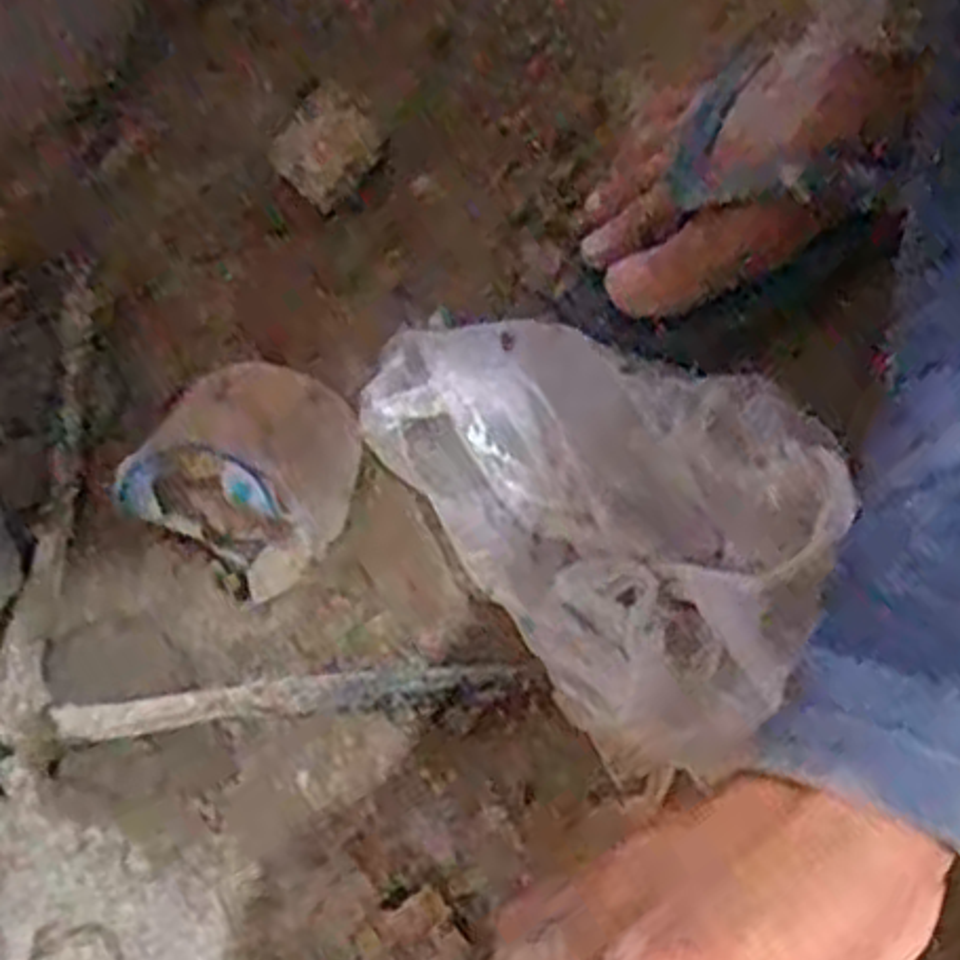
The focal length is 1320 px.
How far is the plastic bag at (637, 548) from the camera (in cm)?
52.7
